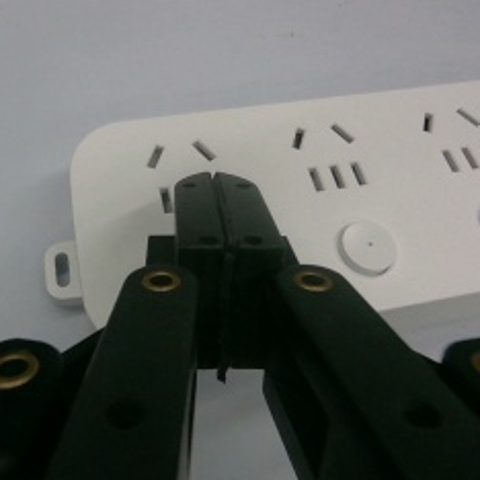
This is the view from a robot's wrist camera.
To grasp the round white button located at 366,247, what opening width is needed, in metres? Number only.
0.015
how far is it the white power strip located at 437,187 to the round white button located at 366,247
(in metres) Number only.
0.032
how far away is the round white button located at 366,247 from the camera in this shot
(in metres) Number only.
0.115
